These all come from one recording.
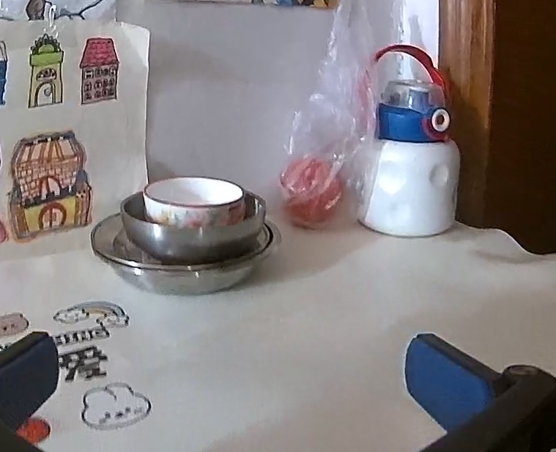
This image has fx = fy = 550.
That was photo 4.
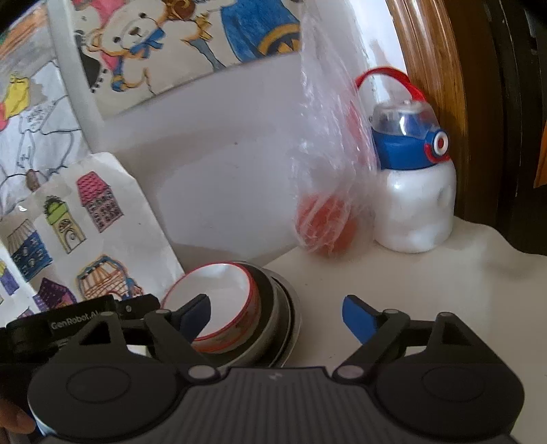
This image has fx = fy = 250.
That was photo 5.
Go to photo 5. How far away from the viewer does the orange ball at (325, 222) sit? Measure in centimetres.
24.6 cm from the camera.

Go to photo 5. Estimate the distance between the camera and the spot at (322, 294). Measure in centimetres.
Maybe 25.7 cm.

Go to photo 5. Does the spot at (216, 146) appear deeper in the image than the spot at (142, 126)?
Yes

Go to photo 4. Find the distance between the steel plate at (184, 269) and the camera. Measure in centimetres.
Depth: 41.0 cm.

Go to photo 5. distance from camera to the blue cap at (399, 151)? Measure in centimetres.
Close to 20.1 cm.

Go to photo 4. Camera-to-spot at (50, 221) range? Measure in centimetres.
49.0 cm, roughly.

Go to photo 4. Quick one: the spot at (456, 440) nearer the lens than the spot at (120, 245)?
Yes

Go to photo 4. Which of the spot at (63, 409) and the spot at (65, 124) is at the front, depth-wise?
Pretty sure it's the spot at (63, 409).

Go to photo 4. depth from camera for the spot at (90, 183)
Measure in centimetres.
Roughly 50.3 cm from the viewpoint.

